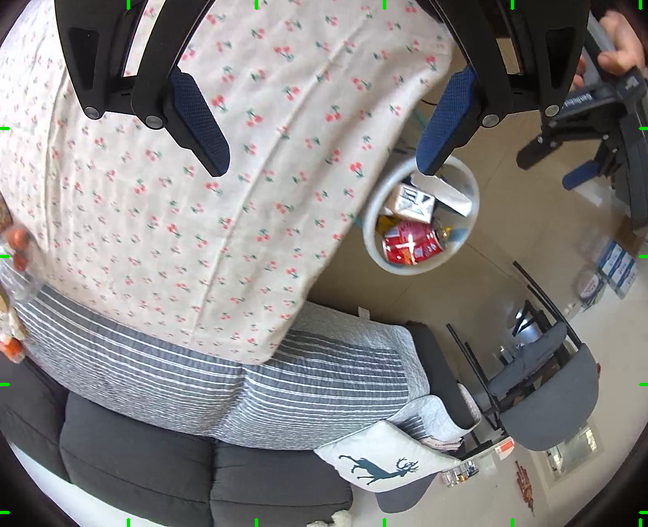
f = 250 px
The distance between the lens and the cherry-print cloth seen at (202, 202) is 24.1 centimetres.
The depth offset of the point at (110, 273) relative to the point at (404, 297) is -59.7 centimetres.
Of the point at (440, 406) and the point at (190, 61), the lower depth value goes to the point at (190, 61).
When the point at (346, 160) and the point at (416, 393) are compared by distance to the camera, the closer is the point at (346, 160).
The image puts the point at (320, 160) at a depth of 24.0 centimetres.
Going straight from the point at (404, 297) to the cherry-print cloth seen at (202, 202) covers 79.1 centimetres.
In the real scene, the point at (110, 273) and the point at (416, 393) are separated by 76.2 centimetres, point to point.
